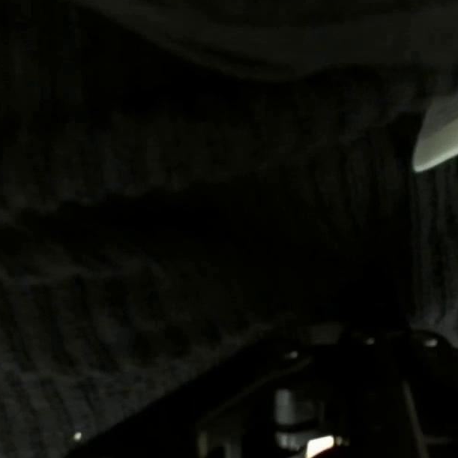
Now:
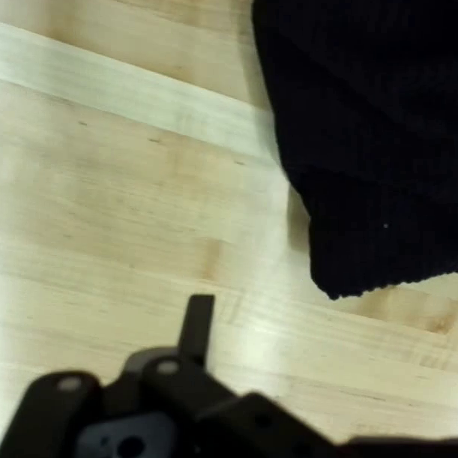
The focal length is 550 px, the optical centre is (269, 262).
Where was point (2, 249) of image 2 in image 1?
out of view
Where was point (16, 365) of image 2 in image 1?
out of view
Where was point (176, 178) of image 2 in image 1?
hidden
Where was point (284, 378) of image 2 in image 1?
out of view
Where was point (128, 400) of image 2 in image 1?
on the gripper
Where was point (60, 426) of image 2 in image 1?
on the gripper
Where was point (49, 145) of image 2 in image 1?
out of view
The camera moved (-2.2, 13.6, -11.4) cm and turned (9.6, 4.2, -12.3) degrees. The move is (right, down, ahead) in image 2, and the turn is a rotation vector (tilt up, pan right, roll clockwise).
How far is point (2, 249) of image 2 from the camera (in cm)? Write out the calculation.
Match in image 1: out of view, so can't triangulate
Estimated depth ≈ 30.8 cm
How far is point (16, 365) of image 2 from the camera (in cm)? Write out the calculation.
Match in image 1: out of view, so can't triangulate
Estimated depth ≈ 33.6 cm
